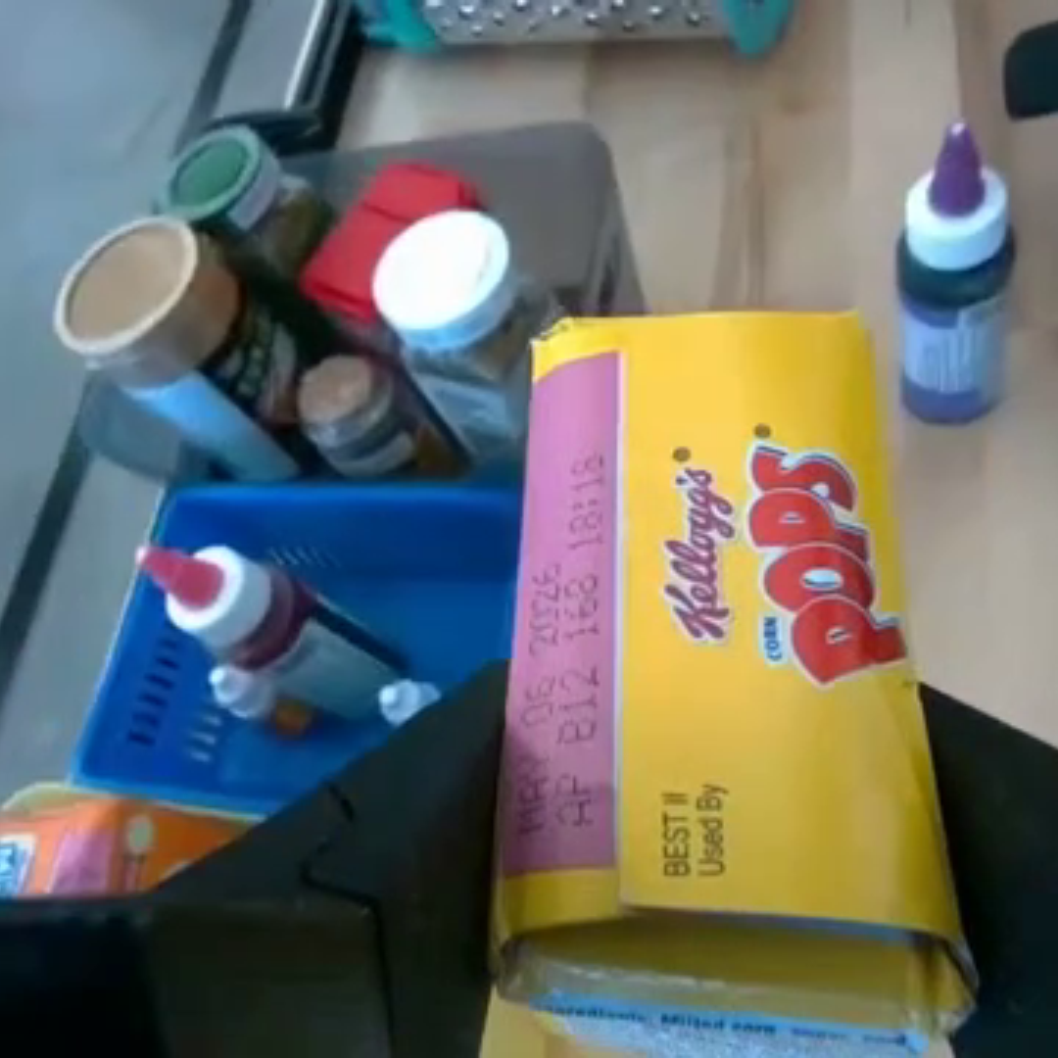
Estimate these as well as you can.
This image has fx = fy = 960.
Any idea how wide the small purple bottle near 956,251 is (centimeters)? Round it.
3 cm

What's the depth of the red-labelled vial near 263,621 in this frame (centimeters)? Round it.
29 cm

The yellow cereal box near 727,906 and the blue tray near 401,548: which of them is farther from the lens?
The blue tray

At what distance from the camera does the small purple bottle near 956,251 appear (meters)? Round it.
0.27 m

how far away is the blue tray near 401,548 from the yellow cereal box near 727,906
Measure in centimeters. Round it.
30 cm

